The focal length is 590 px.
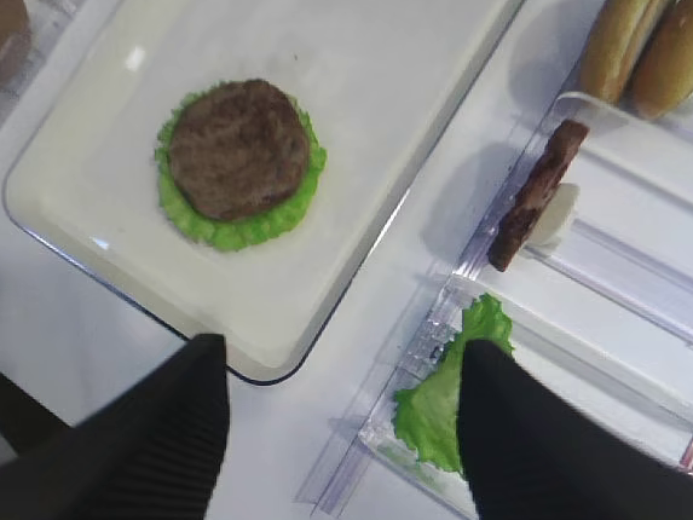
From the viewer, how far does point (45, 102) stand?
17.69 inches

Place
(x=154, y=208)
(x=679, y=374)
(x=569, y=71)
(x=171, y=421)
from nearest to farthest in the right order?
(x=171, y=421), (x=679, y=374), (x=569, y=71), (x=154, y=208)

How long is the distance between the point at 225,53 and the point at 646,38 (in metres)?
0.274

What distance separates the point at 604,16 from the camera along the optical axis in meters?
0.317

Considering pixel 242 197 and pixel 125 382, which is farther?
pixel 125 382

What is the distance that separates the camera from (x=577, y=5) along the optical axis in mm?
396

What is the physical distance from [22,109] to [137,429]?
452 millimetres

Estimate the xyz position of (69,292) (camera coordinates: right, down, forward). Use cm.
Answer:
(-19.5, 2.2, 42.1)

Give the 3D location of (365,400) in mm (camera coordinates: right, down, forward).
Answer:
(12, 90, 380)

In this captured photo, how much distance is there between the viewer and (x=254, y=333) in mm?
395

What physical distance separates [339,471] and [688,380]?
21.8 centimetres

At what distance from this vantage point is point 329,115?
0.409 metres

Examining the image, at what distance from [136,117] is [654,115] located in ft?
1.123

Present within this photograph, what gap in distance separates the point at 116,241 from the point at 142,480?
1.230ft

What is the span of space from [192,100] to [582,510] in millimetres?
370

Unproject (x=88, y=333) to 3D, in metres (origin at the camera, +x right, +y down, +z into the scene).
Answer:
(-0.178, 0.051, 0.415)

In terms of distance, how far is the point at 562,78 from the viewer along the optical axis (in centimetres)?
39.0

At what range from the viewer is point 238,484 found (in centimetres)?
38.3

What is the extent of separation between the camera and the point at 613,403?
359mm

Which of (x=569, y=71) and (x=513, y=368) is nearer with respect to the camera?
(x=513, y=368)

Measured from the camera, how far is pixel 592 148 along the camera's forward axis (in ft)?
1.253

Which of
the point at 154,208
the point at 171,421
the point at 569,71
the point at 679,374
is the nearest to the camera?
the point at 171,421
